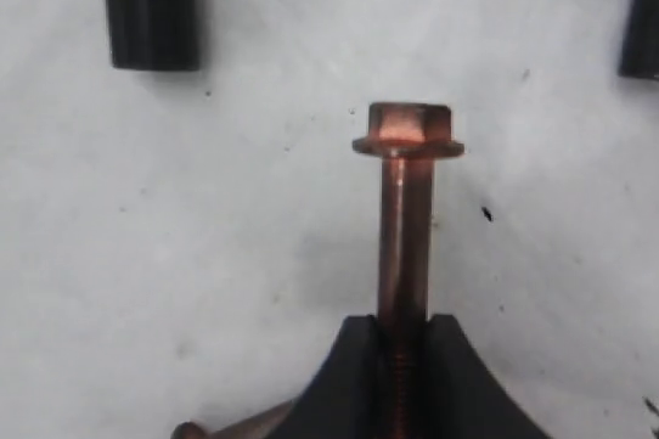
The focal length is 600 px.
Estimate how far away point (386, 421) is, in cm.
11.3
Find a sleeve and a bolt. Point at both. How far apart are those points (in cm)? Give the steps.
Sleeve: at (150, 0), depth ≈ 12.9 cm
Bolt: at (403, 231), depth ≈ 10.9 cm
Gap across the image ≈ 7.3 cm
Depth gap = 12.9 − 10.9 = 2.0 cm
Distance = √(gap across the image² + depth gap²) = √(7.3² + 2.0²) = 7.6 cm
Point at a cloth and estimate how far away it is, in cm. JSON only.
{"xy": [243, 243], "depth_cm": 15.9}
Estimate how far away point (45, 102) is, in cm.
15.0
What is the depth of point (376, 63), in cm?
14.5
